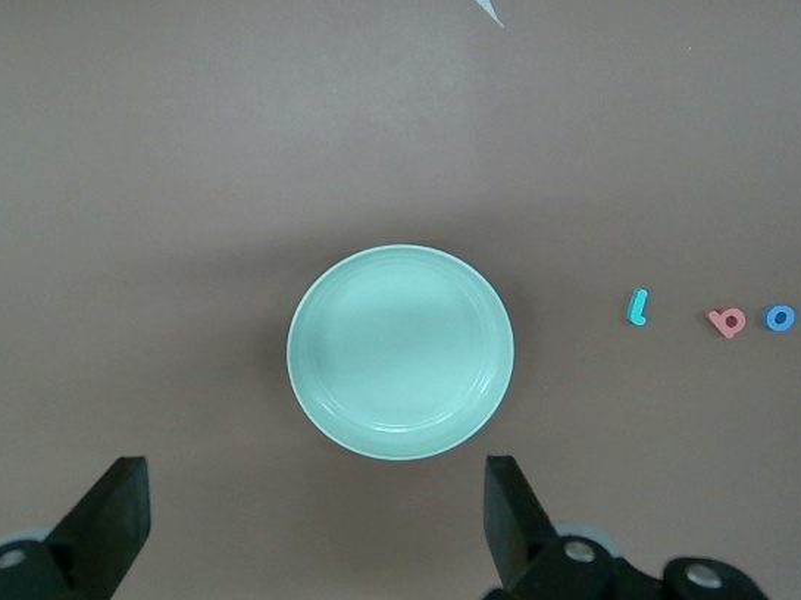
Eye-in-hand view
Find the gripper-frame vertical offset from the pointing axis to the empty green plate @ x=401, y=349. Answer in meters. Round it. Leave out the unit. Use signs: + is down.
0.05
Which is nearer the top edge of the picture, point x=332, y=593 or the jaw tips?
the jaw tips
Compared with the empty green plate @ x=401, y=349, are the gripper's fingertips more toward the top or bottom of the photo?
bottom
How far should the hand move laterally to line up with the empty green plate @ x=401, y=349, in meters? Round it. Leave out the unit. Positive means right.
0.05
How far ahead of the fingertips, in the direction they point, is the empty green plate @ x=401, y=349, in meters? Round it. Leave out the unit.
0.35
